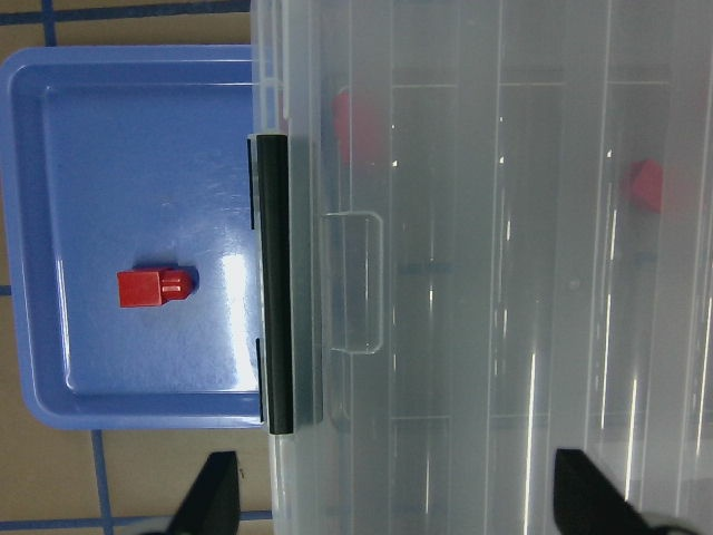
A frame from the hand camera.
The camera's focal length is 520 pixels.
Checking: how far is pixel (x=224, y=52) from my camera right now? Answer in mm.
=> 426
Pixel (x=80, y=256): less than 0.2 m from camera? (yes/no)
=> No.
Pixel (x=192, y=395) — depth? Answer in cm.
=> 48.7
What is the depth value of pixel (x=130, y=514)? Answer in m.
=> 0.504
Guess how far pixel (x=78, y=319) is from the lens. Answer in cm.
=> 48.1
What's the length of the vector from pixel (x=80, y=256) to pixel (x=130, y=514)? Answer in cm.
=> 25.6
